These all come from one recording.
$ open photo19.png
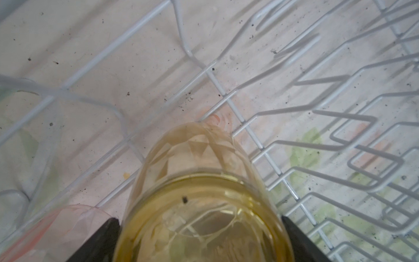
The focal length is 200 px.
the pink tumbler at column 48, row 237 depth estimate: 6.9 in.
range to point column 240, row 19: 6.8 in.
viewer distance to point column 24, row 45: 6.2 in.
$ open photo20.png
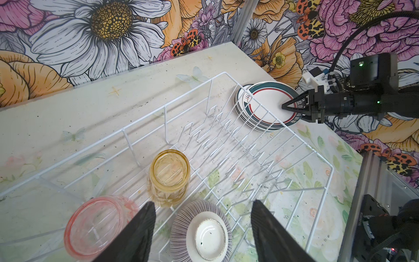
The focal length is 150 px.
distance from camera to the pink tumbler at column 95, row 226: 6.9 in.
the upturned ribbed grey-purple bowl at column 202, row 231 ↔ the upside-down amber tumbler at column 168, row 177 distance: 3.7 in.
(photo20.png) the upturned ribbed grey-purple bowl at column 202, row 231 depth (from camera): 8.9 in.
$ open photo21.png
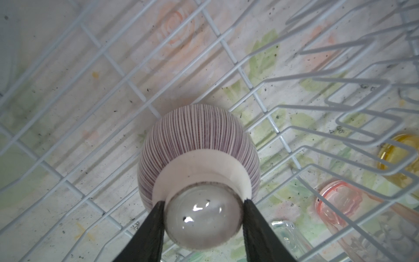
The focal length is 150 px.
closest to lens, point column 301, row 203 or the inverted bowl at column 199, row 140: The inverted bowl at column 199, row 140.
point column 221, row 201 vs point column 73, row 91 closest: Point column 221, row 201.
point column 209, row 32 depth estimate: 5.6 in.
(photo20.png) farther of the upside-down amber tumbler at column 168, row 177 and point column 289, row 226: Point column 289, row 226.
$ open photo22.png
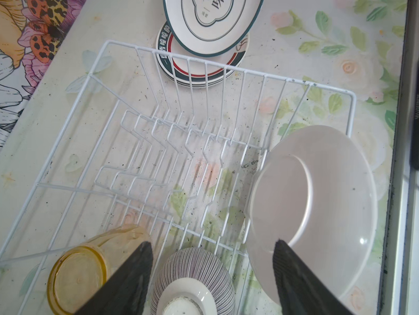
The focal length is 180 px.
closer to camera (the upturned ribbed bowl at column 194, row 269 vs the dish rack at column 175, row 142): The upturned ribbed bowl.
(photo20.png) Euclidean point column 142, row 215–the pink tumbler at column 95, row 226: 5.9 in.
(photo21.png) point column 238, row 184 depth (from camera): 3.7 in.
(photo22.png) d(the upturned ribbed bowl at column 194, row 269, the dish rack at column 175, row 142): 7.6 in.
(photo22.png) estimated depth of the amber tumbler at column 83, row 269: 7.4 in.
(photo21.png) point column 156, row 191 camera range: 3.8 in.
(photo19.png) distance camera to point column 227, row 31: 6.8 in.
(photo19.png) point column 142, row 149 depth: 6.9 in.
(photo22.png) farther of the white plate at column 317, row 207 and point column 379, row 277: Point column 379, row 277.
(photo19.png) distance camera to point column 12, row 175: 6.6 in.
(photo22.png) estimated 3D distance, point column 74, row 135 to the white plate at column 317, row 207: 16.7 in.
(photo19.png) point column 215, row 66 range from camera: 6.9 in.
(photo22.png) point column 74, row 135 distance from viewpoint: 14.1 in.
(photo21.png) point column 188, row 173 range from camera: 3.5 in.
